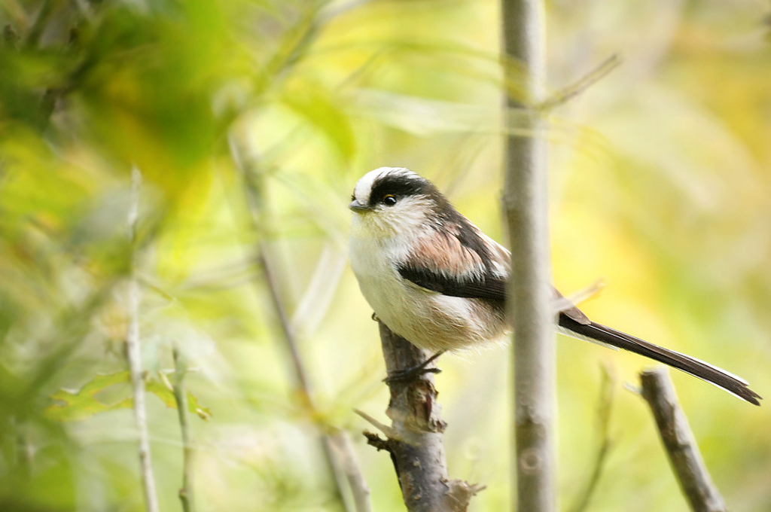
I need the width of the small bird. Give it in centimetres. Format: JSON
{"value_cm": 4.2}
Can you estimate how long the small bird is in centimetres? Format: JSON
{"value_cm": 14.4}
